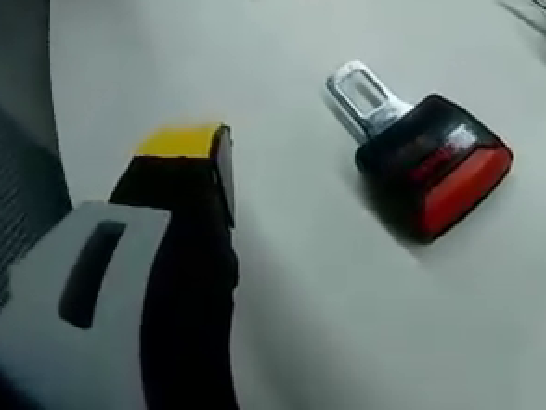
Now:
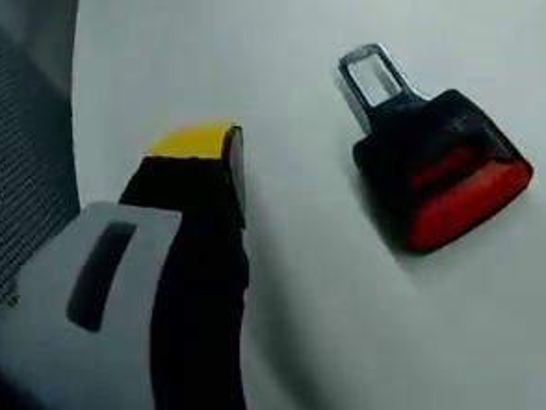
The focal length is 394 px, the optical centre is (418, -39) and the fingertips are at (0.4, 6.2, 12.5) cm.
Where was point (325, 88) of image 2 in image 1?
[316, 106]
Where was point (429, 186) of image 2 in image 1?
[427, 178]
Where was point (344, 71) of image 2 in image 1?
[332, 89]
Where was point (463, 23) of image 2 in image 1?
[428, 37]
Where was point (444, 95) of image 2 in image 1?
[426, 100]
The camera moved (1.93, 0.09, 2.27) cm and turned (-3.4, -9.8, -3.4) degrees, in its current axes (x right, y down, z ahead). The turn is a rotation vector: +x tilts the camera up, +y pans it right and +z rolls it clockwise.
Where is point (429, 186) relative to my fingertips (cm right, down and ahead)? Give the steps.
In image 1: (427, 178)
Lens distortion: noticeable, but triangulation still works here
Corrected for the turn = (427, 178) rotated by (3.4, 9.8, 3.4) degrees = (482, 154)
Parallax in x = 482 − 429 = 53 px
Pixels from centre = 482 − 418 = 64 px
Depth = (focal length × move right − pixels from centre × move ahead) / parallax = (394 × 1.93 − 64 × 2.27) / 53 = (760.42 − 145.28) / 53 = 615.14 / 53 = 11.6 cm
Right of the camera ≈ 0.4 cm
Down from the camera ≈ 7.6 cm
Offset = (right, down, depth) − fingertips = (0.4, 7.6, 11.6) − (0.4, 6.2, 12.5) = (0.0, 1.4, -0.9) cm
Between the fingers? maybe
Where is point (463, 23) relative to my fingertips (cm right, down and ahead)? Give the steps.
In image 1: (428, 37)
Lens distortion: small
Corrected for the turn = (428, 37) rotated by (3.4, 9.8, 3.4) degrees = (492, 17)
Parallax in x = 492 − 463 = 29 px
Pixels from centre = 492 − 418 = 74 px
Depth = (focal length × move right − pixels from centre × move ahead) / parallax = (394 × 1.93 − 74 × 2.27) / 29 = (760.42 − 167.98) / 29 = 592.44 / 29 = 20.4 cm
Right of the camera = (x − centre x) × depth / focal length = (463 − 418) × 20.4 / 394 = 2.3 cm
Down from the camera = (y − centre y) × depth / focal length = (23 − (-39)) × 20.4 / 394 = 3.2 cm
Offset = (right, down, depth) − fingertips = (2.3, 3.2, 20.4) − (0.4, 6.2, 12.5) = (1.9, -3.0, 7.9) cm
Between the fingers? no
